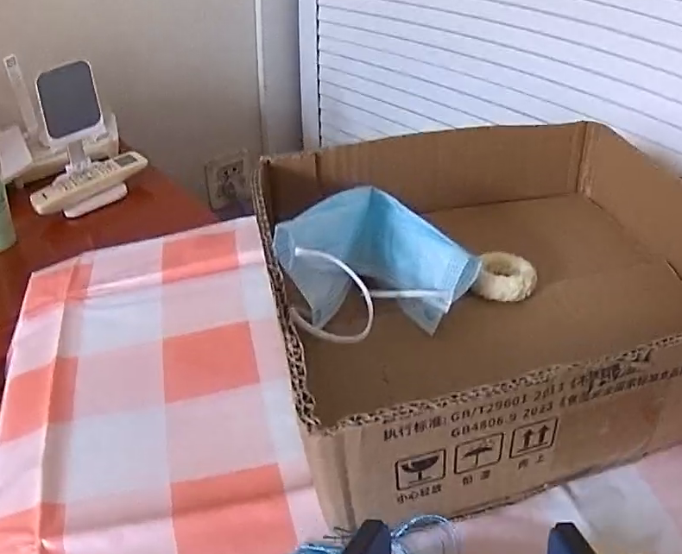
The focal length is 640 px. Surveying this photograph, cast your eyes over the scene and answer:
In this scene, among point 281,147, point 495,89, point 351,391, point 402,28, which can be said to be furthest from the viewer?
point 281,147

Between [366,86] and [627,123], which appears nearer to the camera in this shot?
[627,123]

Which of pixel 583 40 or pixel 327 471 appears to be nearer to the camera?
pixel 327 471

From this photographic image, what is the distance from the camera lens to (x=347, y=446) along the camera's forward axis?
0.218 m

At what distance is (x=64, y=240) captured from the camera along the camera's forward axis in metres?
0.613

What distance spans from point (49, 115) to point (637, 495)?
651mm

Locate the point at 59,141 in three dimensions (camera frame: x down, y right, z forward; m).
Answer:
(-0.154, -0.309, 0.644)

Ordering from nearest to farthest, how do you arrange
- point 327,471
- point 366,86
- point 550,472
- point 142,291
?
point 327,471 < point 550,472 < point 142,291 < point 366,86

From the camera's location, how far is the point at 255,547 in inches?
10.34

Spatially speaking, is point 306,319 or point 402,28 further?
point 402,28

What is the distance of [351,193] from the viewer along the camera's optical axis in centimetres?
35.3

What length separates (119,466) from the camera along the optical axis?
304 mm

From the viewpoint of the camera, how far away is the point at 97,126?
65.9 centimetres

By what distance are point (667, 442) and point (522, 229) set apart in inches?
7.90

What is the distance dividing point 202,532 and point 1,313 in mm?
362

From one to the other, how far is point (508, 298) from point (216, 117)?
0.786 meters

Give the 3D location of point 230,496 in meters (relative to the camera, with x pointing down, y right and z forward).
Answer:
(0.100, -0.055, 0.286)

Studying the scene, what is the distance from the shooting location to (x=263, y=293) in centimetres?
41.4

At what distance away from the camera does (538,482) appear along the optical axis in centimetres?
26.4

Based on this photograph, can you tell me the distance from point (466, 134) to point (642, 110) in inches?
9.86

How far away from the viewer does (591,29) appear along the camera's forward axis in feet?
1.917

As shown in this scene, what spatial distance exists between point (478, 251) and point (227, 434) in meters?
0.203

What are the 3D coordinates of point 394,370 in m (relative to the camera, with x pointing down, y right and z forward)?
(0.047, 0.027, 0.321)
